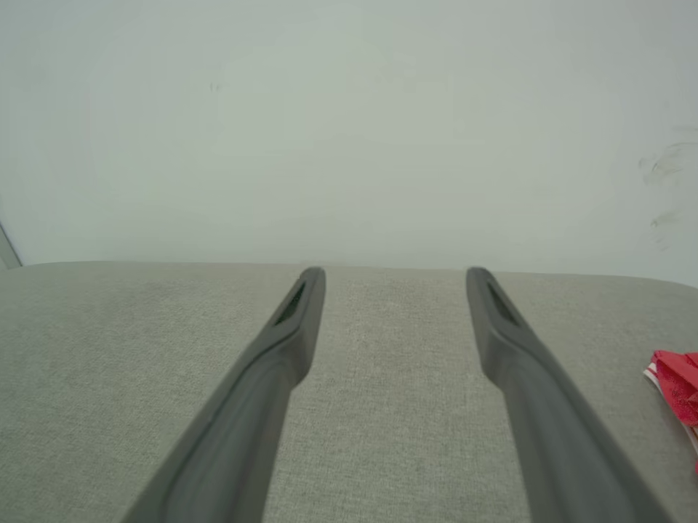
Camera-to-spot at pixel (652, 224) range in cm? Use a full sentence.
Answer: The spot at pixel (652, 224) lies at roughly 52.9 centimeters from the camera.
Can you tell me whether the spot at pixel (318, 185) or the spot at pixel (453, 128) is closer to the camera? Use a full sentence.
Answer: In this photo, of the spot at pixel (318, 185) and the spot at pixel (453, 128), the one closer to the camera is the spot at pixel (453, 128).
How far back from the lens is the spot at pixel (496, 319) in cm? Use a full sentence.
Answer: Relative to the camera, the spot at pixel (496, 319) sits at a depth of 8.4 centimeters.
